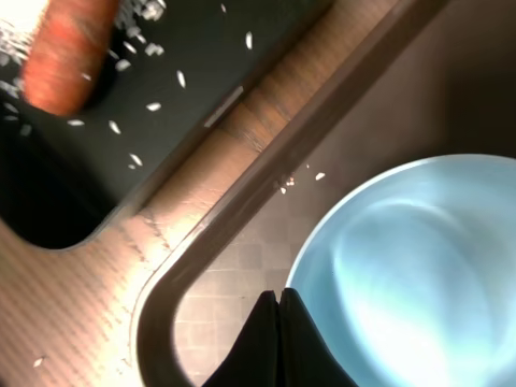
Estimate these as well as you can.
[request] Quick one, camera's view: which side of the carrot is closer to the gripper, right or left?
[reply] Right
[request] If the carrot were slid straight up to the top edge of the photo, would it still be in the left half?
[reply] Yes
[request] If a pan meant to centre the black tray at x=54, y=178 went the wrong way, which edge of the view would the black tray at x=54, y=178 drift toward, right or left?
[reply] Left
